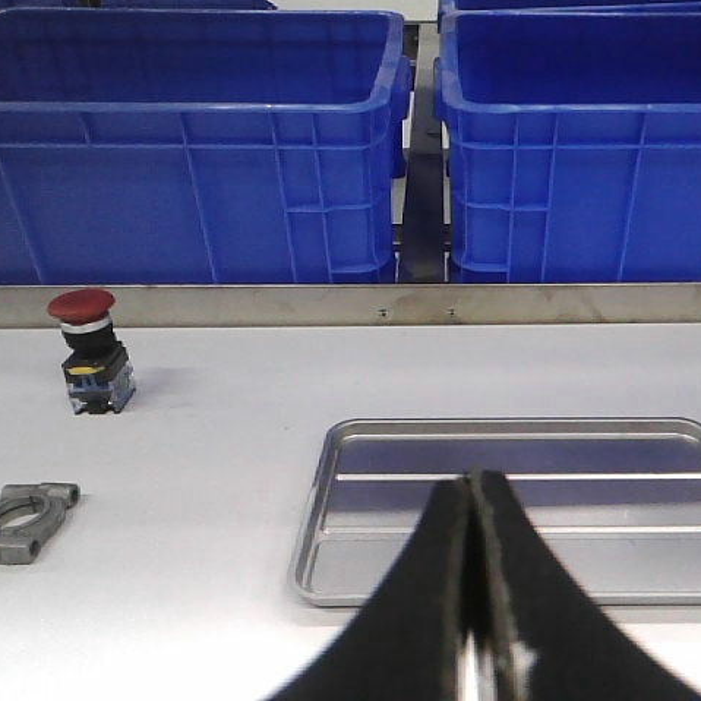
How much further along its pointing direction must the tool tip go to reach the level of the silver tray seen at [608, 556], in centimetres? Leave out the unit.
20.2
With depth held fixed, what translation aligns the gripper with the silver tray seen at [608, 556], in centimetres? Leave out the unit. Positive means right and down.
+7.0, +16.0
